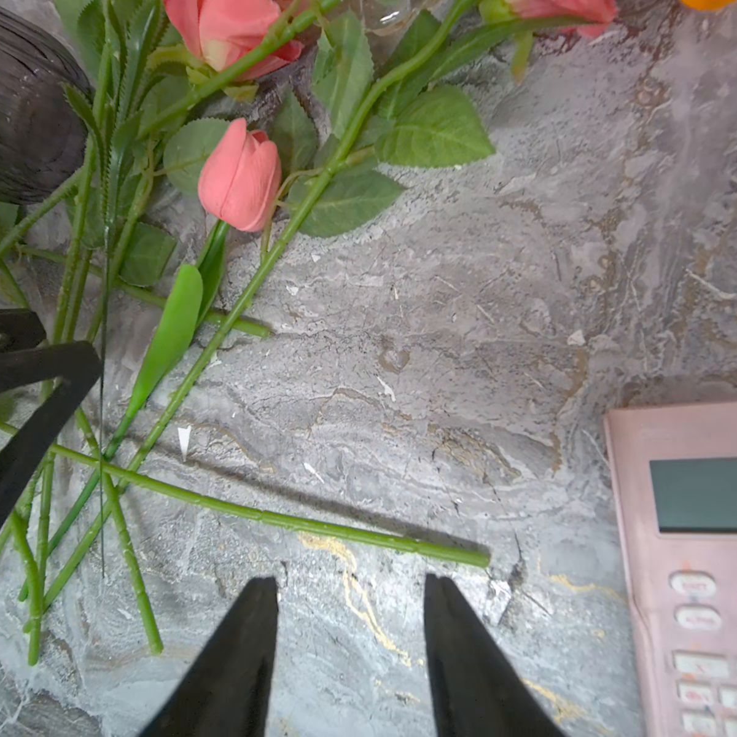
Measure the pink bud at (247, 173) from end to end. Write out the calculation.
Actual span ≈ 4.1 cm
Endpoints: (219, 218), (269, 140)
Apparent span = √((269 − 219)² + (218 − 140)²) = 93 px
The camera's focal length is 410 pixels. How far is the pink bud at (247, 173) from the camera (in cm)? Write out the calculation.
Depth = focal length × actual span ÷ apparent span = 410 × 4.1 ÷ 93 = 18.1 cm
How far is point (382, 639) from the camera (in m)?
0.20
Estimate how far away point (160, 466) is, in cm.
25.0
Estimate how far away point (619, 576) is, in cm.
15.9
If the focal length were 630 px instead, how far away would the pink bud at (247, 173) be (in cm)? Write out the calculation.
Depth = focal length × actual span ÷ apparent span = 630 × 4.1 ÷ 93 = 27.8 cm
